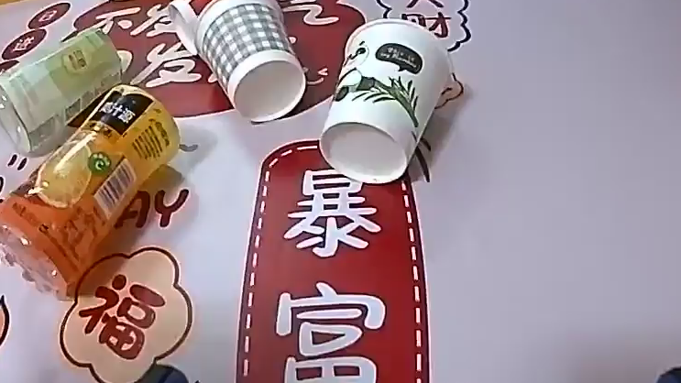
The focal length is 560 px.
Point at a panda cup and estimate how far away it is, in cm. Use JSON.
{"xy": [381, 110], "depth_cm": 30.8}
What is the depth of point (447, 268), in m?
0.300
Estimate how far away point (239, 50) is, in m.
0.352
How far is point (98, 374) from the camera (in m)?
0.244
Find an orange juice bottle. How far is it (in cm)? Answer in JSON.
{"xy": [85, 192], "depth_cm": 26.4}
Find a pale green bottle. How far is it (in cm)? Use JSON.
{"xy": [53, 86], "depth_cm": 34.3}
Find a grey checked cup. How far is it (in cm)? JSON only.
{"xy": [247, 45], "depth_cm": 35.3}
